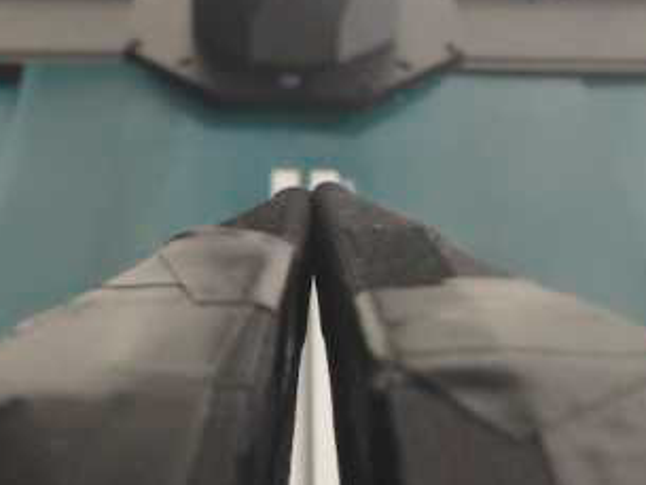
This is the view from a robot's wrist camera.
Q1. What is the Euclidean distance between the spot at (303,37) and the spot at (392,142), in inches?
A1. 3.1 in

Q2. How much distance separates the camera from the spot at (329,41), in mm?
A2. 756 mm

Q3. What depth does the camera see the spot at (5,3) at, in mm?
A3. 887 mm

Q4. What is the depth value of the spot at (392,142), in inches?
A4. 29.0 in

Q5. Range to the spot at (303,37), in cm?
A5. 75.1 cm

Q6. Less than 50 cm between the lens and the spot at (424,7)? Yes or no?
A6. No

